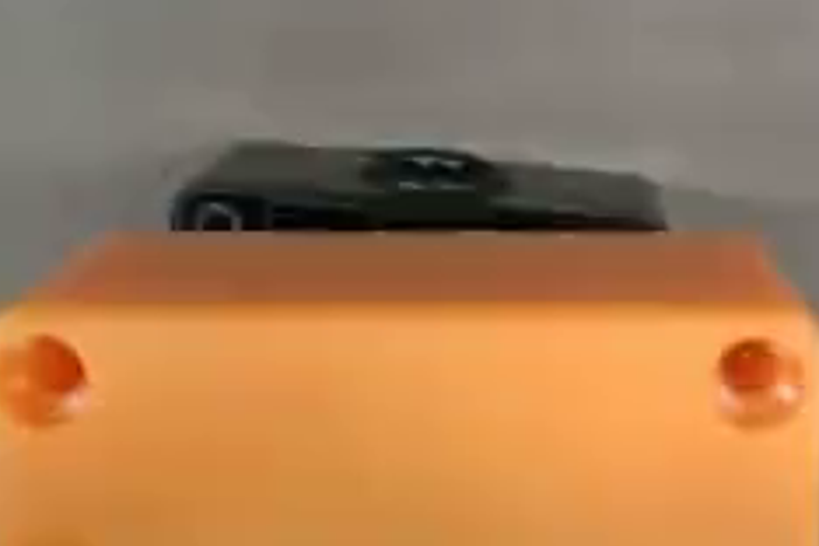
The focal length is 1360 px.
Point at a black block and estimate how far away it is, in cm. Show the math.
Location: (418, 190)
Edge pixels: (183, 187), (656, 187)
Span in pixels = 656 - 183 = 473 px
Physical span: about 7.2 cm
Distance = focal length * physical span / span in pixels = 1360 * 7.2 / 473 = 20.7 cm
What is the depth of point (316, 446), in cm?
12.0
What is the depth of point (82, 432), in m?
0.120
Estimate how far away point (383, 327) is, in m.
0.119
